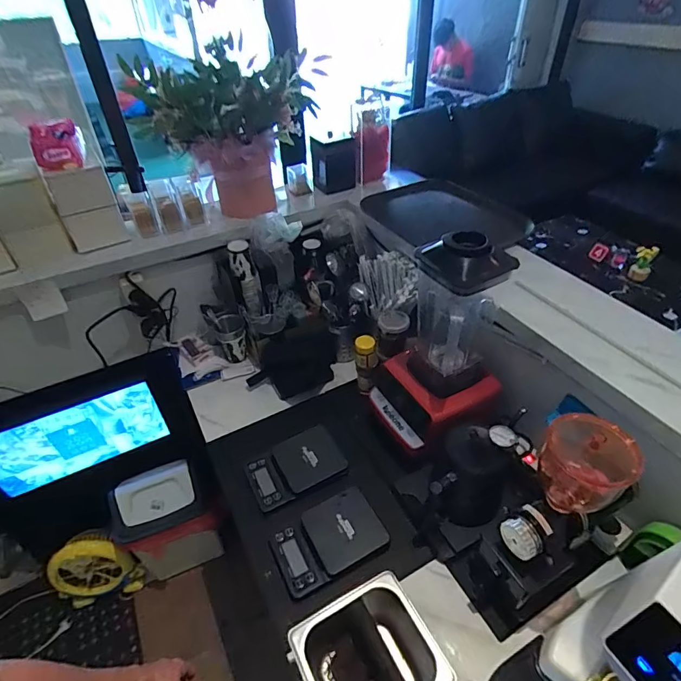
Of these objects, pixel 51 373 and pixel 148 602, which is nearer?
pixel 51 373

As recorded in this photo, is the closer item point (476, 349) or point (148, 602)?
point (476, 349)

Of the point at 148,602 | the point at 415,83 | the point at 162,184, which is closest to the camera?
the point at 162,184

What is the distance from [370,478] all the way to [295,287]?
517mm

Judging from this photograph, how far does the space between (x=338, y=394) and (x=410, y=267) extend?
34.4 cm

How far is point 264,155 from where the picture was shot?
3.367 ft

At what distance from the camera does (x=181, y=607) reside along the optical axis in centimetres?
139.5

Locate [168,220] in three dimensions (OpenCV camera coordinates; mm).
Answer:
(-436, -304, 1091)

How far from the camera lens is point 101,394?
1.13 m

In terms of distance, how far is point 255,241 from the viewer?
106.0 cm

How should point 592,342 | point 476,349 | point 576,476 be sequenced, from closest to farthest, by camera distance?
point 576,476
point 592,342
point 476,349

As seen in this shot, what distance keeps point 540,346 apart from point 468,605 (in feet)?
1.48

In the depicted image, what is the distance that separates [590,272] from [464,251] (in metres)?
1.71

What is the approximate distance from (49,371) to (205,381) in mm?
374

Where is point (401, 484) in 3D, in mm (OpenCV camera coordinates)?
(119, 282, 841)

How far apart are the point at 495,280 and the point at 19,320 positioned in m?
1.02

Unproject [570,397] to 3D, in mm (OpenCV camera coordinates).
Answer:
(409, 101, 764)

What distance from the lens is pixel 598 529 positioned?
740 mm

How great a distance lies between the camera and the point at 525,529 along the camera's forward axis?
23.88 inches

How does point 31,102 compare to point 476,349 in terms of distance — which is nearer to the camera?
point 476,349

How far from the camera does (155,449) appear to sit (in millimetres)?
1375

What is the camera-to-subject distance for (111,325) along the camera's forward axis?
3.393 ft

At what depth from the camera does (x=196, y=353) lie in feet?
3.69
